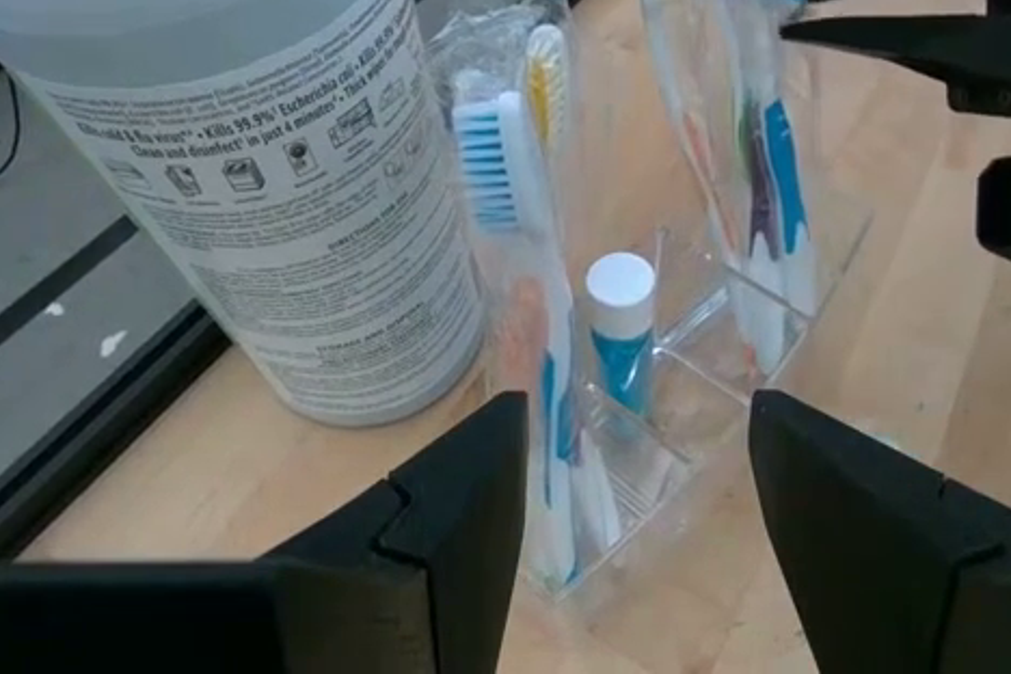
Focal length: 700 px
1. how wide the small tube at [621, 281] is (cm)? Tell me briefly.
About 2.0 cm, judging by the image.
